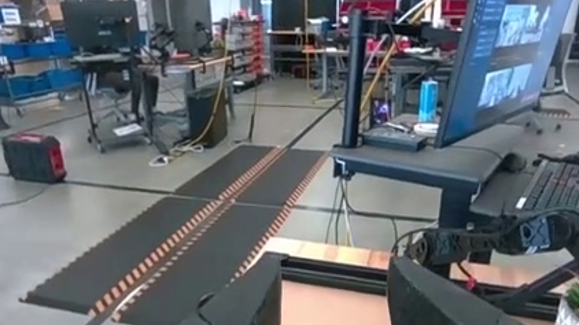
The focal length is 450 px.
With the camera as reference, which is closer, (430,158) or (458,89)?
(458,89)

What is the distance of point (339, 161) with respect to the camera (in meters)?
1.436

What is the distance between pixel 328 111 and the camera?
6806mm

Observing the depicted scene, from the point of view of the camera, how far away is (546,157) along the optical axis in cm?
150.7

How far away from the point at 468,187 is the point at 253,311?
1.230 meters

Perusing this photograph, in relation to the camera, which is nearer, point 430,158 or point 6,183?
point 430,158

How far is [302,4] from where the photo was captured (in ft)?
23.479

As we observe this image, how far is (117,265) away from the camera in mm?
2848

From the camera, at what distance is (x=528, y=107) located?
1.618 meters

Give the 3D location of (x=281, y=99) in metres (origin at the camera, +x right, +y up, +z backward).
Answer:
(-0.123, 1.030, -7.457)

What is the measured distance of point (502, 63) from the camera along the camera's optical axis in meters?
1.235

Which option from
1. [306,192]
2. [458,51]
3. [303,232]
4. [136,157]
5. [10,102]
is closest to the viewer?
[458,51]

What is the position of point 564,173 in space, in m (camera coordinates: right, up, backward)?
(0.858, -0.035, -1.366)

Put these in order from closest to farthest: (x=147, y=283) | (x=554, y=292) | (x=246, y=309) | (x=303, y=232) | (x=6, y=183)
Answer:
(x=246, y=309) < (x=554, y=292) < (x=147, y=283) < (x=303, y=232) < (x=6, y=183)

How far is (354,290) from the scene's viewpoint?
3.055 ft

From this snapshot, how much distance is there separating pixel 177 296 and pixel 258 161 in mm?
2465

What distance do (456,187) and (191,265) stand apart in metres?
2.023

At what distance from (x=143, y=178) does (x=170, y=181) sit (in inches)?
12.59

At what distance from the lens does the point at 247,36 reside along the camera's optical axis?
7099 mm

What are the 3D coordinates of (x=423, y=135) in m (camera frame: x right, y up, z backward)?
(0.445, 0.089, -1.482)

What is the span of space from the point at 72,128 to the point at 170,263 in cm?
422.7

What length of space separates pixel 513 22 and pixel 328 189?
9.456ft

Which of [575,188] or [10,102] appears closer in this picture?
[575,188]
